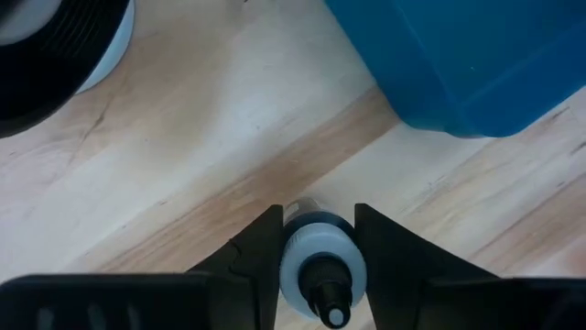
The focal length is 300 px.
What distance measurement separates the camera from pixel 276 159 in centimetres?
18.3

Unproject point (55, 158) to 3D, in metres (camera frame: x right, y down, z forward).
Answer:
(-0.142, -0.006, 0.174)

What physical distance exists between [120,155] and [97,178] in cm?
1.9

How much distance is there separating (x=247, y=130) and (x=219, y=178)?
3.4cm

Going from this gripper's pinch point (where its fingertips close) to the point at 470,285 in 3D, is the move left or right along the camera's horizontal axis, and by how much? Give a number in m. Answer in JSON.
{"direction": "right", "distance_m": 0.017}

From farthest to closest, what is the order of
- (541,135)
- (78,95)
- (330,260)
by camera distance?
(541,135) > (78,95) > (330,260)

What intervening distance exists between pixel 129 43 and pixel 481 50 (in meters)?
0.22

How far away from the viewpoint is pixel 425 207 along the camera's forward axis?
192 millimetres

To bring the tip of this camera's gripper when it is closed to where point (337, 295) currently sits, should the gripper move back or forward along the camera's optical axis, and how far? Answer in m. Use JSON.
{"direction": "back", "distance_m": 0.033}

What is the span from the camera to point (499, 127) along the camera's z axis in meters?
0.12

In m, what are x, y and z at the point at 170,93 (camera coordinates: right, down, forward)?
(-0.074, -0.044, 0.176)

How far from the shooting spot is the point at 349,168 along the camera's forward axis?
187mm

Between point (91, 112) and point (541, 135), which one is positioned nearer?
point (91, 112)

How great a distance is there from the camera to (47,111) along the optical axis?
111mm

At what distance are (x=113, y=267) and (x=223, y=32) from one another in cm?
15.7

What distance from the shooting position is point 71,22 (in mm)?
114

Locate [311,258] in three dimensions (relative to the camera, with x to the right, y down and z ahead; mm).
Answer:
(5, 27, 89)

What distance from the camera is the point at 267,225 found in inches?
3.43

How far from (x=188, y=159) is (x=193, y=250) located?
0.06m

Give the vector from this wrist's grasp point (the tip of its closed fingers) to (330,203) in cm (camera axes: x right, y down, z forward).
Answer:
(1.2, 0.3, 7.8)

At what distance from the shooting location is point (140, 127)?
176 millimetres

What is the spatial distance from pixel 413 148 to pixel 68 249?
22.2cm

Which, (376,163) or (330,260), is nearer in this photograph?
(330,260)

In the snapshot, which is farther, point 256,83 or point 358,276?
point 256,83

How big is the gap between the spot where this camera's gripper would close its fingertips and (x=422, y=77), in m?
0.08

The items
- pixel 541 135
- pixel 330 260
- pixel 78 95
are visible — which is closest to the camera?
pixel 330 260

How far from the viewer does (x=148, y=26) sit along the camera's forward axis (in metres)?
0.17
